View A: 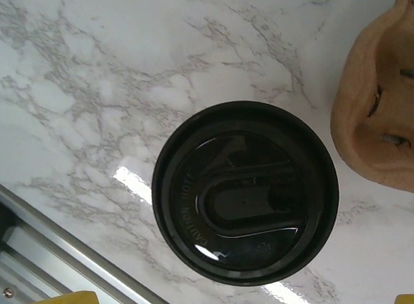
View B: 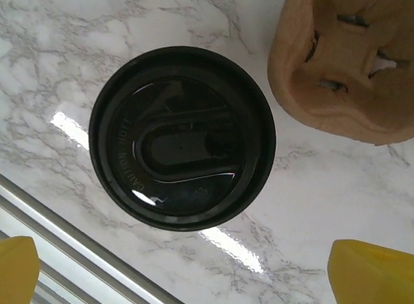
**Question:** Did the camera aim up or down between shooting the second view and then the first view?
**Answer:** Up

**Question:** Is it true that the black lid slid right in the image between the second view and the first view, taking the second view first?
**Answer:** Yes

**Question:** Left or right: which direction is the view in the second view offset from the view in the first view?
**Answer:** Right

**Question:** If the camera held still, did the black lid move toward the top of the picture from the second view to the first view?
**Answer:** No

